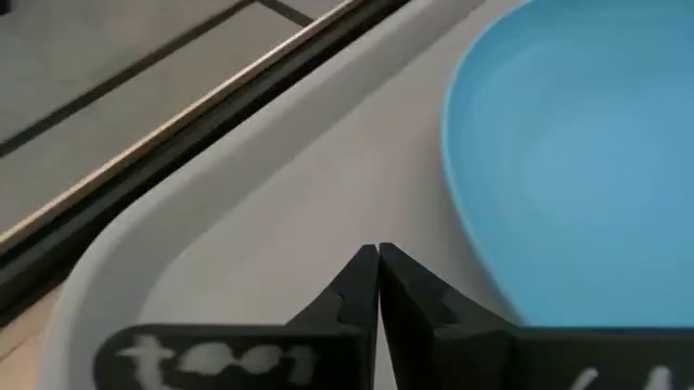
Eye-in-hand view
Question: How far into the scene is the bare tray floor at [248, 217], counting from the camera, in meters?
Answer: Around 0.168 meters.

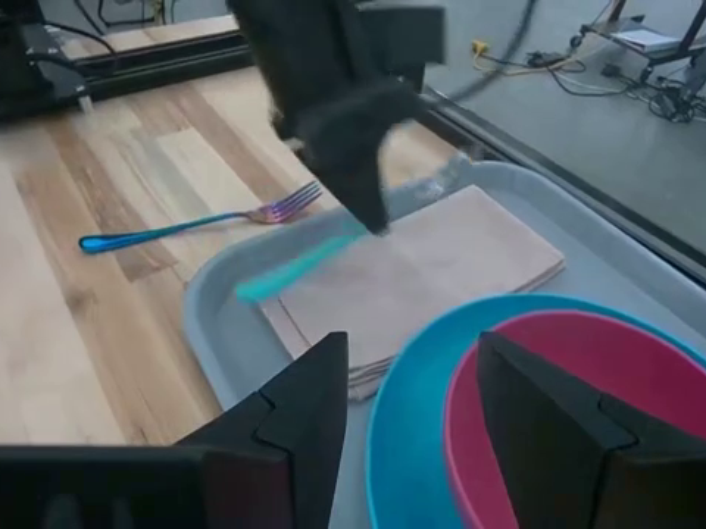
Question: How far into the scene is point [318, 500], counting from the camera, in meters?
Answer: Around 0.075 meters.

